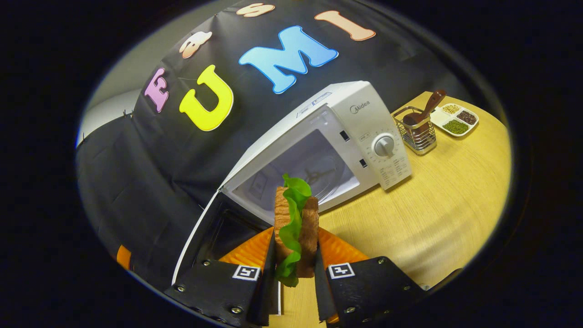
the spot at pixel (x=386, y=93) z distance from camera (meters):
0.453
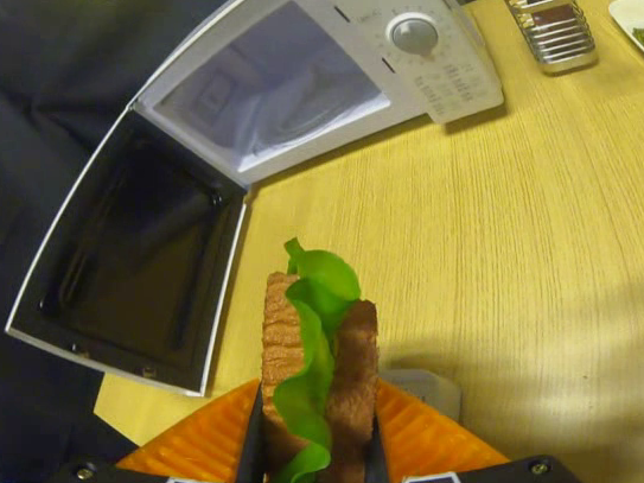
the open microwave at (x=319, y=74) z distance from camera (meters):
0.441
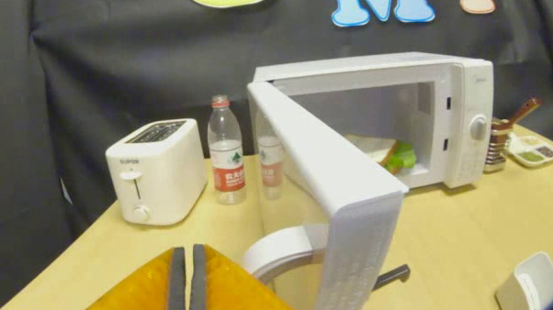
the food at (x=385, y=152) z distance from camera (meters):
0.530
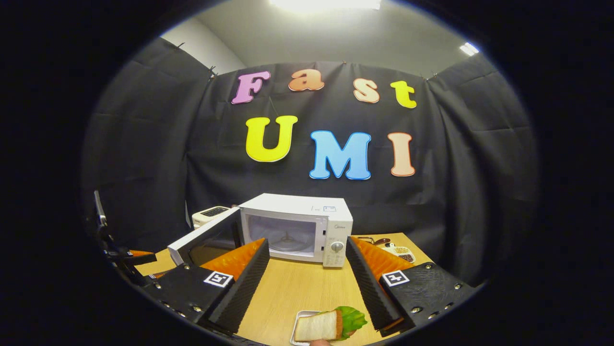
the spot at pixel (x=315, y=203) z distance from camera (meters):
0.655
